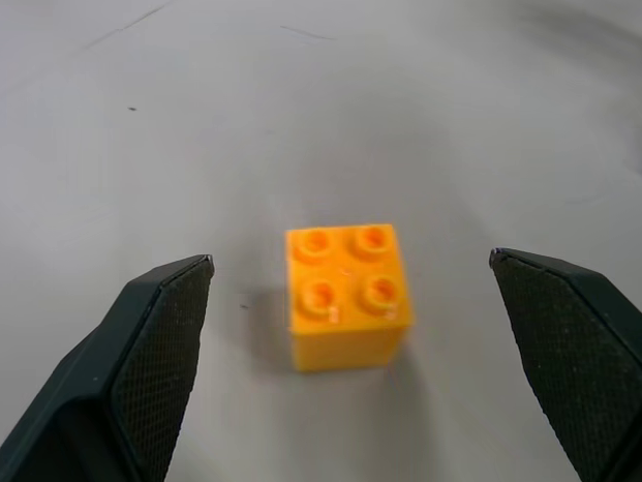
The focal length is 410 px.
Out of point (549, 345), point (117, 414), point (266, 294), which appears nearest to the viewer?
point (117, 414)

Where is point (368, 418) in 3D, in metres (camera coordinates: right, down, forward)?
(0.014, 0.053, 0.121)

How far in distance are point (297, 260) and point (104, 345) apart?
0.199 ft

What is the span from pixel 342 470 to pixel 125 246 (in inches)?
4.25

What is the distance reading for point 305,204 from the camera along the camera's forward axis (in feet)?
0.539

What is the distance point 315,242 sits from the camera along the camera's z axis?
0.388ft

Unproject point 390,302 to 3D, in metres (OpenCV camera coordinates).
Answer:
(0.018, 0.016, 0.108)

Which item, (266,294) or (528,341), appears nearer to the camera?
(528,341)

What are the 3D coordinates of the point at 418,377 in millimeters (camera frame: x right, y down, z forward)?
(30, 42, 127)

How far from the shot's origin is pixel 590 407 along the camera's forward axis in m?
0.065

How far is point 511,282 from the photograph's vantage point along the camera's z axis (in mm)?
92

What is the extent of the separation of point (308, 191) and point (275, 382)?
0.077 m

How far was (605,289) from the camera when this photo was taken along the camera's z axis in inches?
2.75

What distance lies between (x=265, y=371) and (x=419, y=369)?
4.8 centimetres

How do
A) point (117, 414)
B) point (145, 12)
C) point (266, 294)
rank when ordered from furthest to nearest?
point (145, 12)
point (266, 294)
point (117, 414)

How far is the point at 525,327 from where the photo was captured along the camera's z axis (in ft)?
0.282

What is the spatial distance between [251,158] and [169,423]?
0.127 metres

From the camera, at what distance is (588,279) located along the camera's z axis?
72 mm

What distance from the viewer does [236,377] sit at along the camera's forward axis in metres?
0.125

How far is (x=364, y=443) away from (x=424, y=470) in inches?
0.70

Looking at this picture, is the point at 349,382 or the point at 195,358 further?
the point at 349,382

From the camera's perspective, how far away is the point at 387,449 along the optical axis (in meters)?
0.116

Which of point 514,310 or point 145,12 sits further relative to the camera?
point 145,12
